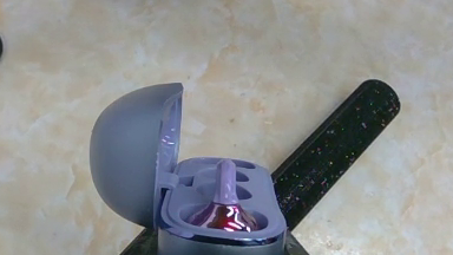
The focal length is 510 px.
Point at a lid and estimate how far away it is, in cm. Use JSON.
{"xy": [137, 126], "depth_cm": 10.3}
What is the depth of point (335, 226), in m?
0.39
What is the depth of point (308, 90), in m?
0.44
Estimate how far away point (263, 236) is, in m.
0.10
